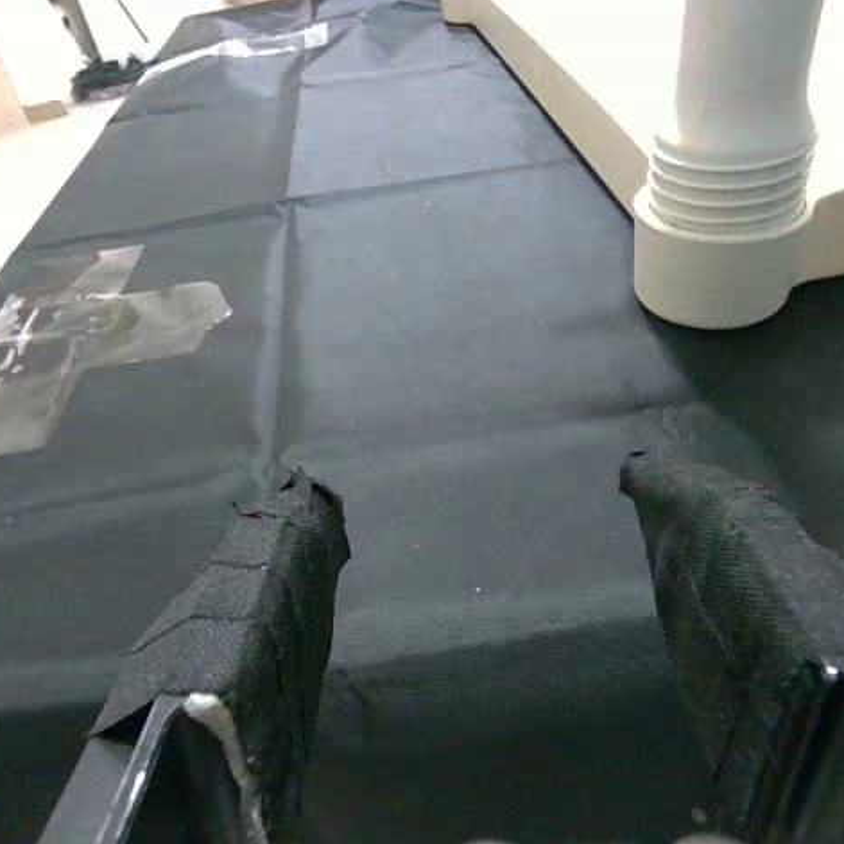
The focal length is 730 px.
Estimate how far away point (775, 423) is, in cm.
20.3
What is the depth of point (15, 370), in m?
0.282
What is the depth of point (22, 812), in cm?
16.4
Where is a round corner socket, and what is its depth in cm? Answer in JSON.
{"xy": [697, 280], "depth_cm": 22.9}
